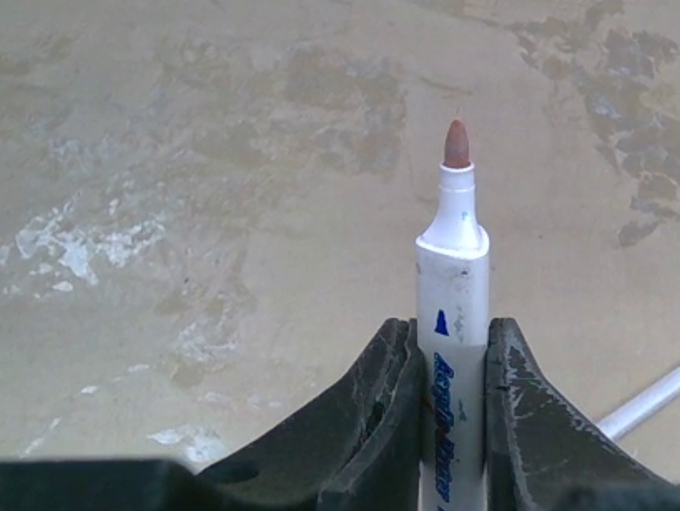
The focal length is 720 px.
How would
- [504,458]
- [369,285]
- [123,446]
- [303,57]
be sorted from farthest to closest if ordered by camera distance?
1. [303,57]
2. [369,285]
3. [123,446]
4. [504,458]

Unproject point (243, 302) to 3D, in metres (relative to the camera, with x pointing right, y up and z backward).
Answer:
(-0.047, -0.024, -0.392)

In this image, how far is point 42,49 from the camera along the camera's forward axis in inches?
16.73

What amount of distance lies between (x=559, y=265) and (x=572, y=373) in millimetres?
65

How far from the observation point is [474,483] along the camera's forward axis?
13.1 centimetres

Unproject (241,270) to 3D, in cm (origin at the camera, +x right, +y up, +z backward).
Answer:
(-4.9, -0.7, -39.7)

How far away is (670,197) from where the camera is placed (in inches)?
17.31

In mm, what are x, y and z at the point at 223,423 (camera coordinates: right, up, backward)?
(-54, -81, -373)

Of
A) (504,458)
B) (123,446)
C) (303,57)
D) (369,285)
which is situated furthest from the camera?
(303,57)

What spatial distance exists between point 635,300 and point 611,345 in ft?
0.11

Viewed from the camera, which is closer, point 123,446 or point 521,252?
point 123,446

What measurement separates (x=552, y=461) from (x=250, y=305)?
325 mm

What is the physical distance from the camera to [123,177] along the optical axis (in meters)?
0.41

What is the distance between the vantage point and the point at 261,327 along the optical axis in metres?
0.39

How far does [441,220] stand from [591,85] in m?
0.39

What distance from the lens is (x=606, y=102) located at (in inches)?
17.98

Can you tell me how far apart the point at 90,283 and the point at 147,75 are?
0.398 feet

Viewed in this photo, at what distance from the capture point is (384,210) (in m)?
0.42

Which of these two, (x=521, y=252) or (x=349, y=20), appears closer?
(x=521, y=252)

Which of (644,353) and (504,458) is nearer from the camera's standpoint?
(504,458)

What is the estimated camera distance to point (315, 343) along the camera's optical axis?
0.39 metres

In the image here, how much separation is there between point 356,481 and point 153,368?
32.3 centimetres

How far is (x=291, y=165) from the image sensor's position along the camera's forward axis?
1.373 ft
